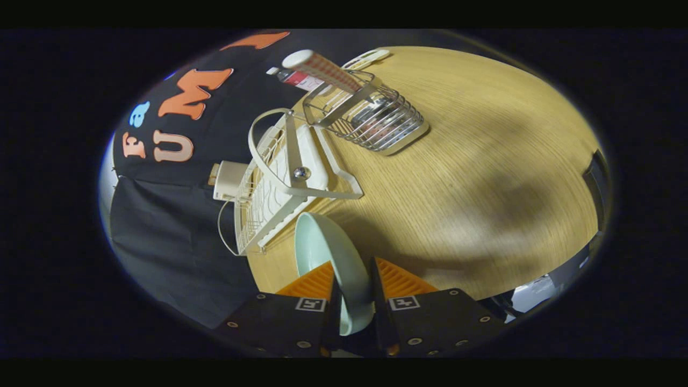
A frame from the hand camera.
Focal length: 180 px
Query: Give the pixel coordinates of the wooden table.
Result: column 484, row 161
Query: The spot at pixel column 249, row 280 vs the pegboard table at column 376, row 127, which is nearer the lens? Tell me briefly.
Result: I can't see the pegboard table here.
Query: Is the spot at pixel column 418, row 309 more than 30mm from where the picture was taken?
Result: Yep
